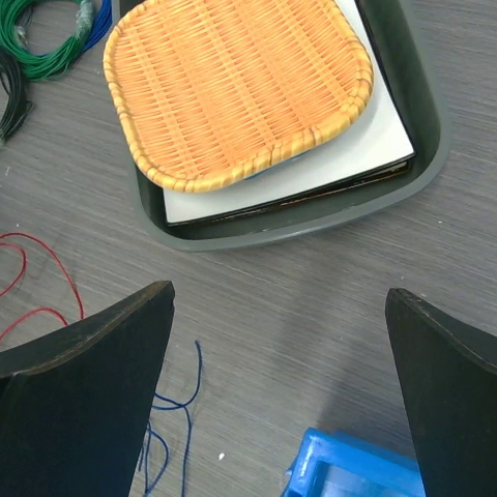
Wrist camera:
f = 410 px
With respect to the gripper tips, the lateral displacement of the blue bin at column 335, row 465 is 29 millimeters right.
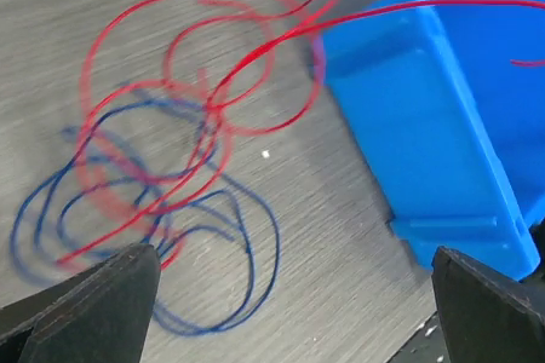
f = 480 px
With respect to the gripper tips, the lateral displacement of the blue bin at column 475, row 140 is 104 millimeters right.
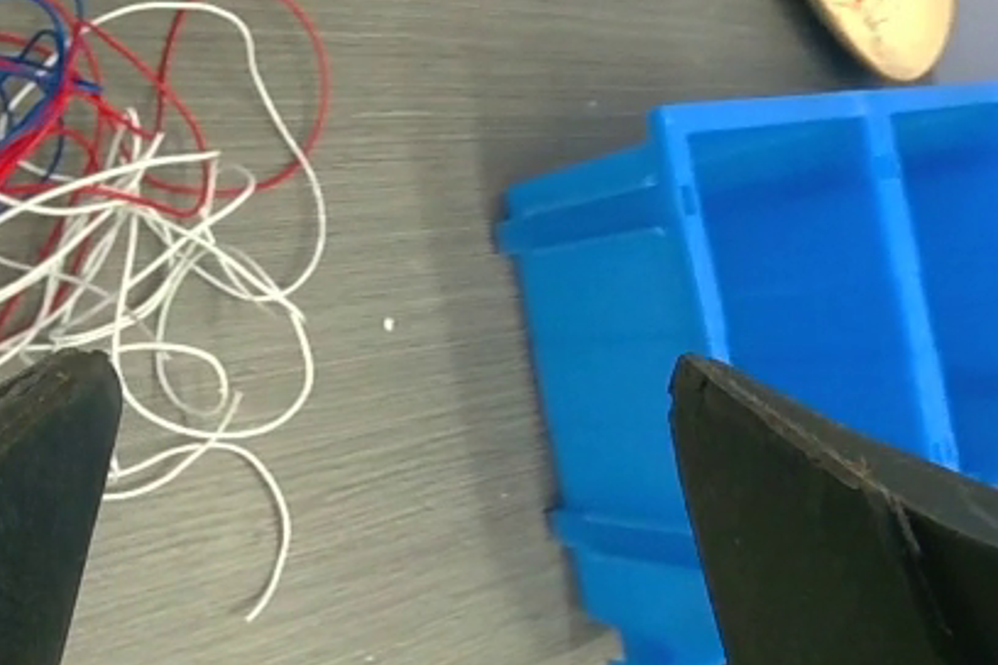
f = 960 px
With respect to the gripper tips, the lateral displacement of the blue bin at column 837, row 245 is 207 millimeters right.
